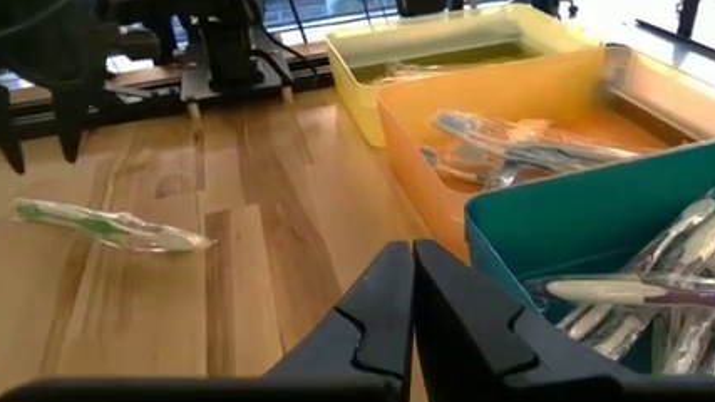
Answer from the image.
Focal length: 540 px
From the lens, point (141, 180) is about 50.3 centimetres away.
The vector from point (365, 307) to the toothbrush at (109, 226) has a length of 40.3 centimetres.
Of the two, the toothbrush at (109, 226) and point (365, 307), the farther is the toothbrush at (109, 226).
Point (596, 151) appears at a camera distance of 41.2 centimetres.
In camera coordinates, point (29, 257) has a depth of 42.1 centimetres.
